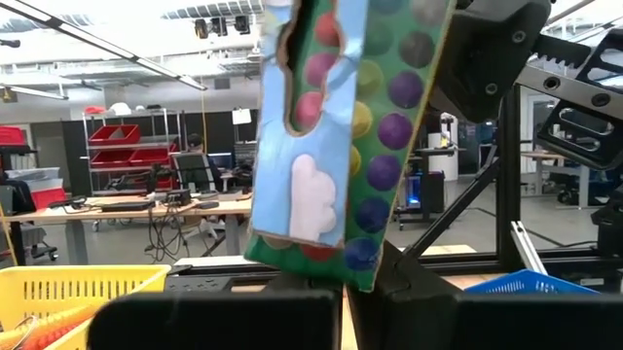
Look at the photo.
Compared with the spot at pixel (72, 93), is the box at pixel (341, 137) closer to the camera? Yes
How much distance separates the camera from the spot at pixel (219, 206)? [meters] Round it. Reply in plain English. The scene depth at the spot at pixel (219, 206) is 2.0 metres.
